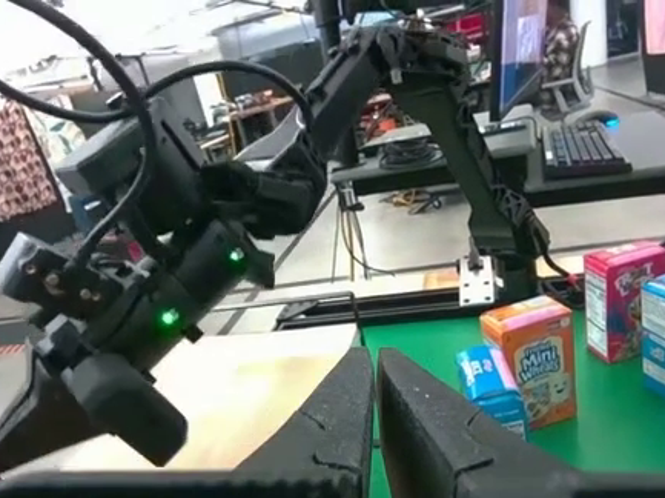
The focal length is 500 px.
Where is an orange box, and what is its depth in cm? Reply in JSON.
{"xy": [527, 328], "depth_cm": 45.0}
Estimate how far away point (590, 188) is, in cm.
98.5
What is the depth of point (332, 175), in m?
1.220
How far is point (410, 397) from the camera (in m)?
0.080
